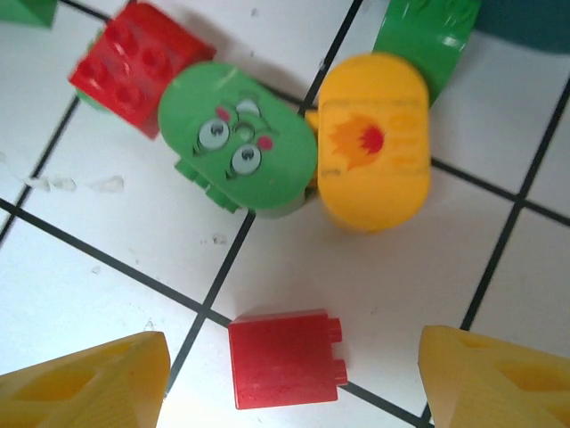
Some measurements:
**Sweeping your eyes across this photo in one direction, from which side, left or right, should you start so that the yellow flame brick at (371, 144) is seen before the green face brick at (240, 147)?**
right

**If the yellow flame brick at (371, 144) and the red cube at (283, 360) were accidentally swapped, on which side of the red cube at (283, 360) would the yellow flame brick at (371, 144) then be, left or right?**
left

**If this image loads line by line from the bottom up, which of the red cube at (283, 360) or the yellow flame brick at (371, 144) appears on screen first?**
the red cube

